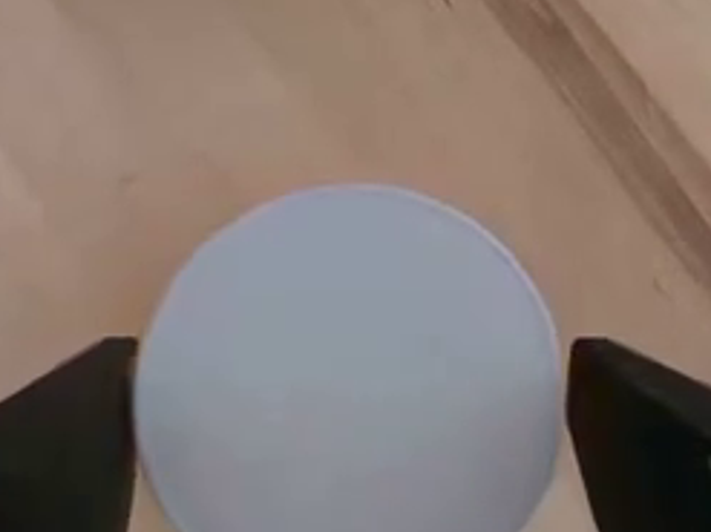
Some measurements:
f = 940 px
What is the depth value of the white-capped bottle seen at 349,395, in centimeters?
Roughly 10.2 cm.

Identify the one closer to the camera: the point at 41,467 or the point at 171,314.
The point at 41,467, I think.

Is the point at 556,171 in front of the point at 329,309, as seen from the camera?
No

camera distance: the point at 67,507 less than the point at 392,501?
Yes

Give the 3D distance separating the white-capped bottle seen at 349,395 and the point at 41,467. Measure in centimeters.
3.8 cm or so.

